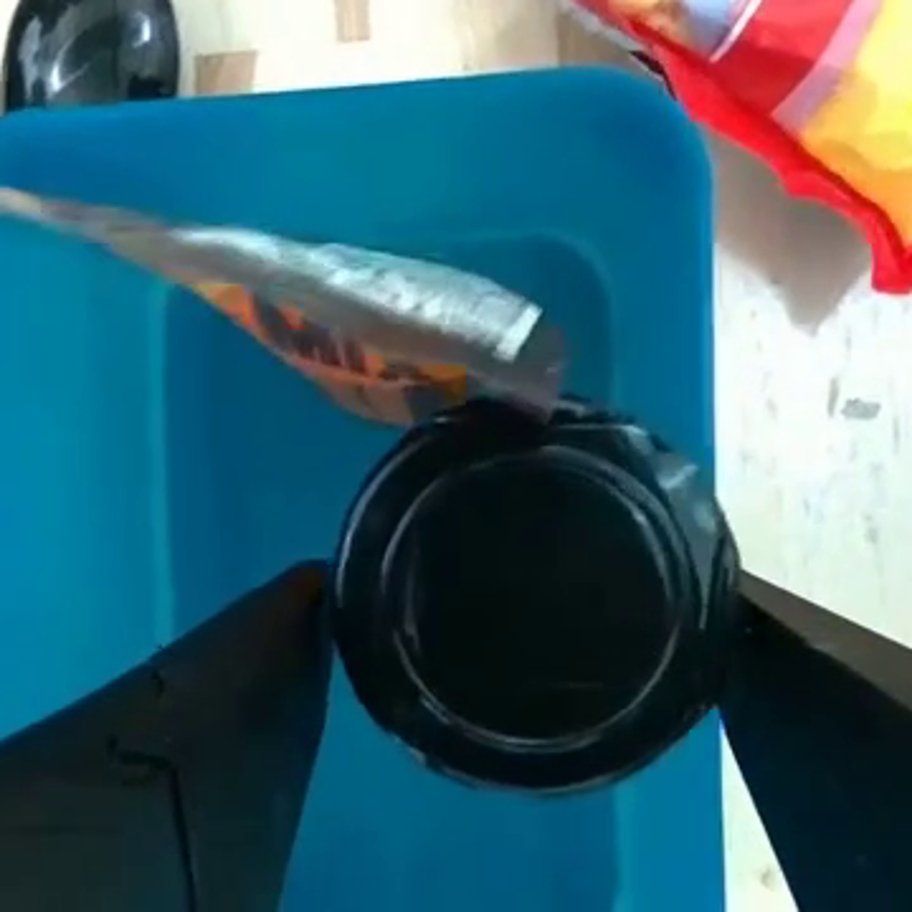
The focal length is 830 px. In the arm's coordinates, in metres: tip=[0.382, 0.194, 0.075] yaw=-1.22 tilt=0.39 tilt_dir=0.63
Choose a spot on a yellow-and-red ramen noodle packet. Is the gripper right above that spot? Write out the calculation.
Yellow-and-red ramen noodle packet: at (865, 89)
Where the gripper would land: (526, 598)
Error right in the picture ≈ 0.061 m
Error up in the picture ≈ 0.087 m
Picture right, in the arm's axes = (cos(yaw), sin(yaw)) = (cos(-1.22), sin(-1.22)) = (0.344, -0.939)
Picture up, in the arm's axes = (-sin(yaw), cos(yaw)) = (0.939, 0.344)
Move = error right × picture right + error up × picture up = 0.061 × (0.344, -0.939) + 0.087 × (0.939, 0.344) = (0.103, -0.027) m
Goal = tip + move = (0.382, 0.194) + (0.103, -0.027) = (0.485, 0.167) m
Length of the move = √(0.103² + (-0.027)²) = 0.106 m
Lined up (within 0.02 m)? 0.106 ≥ 0.02, so no
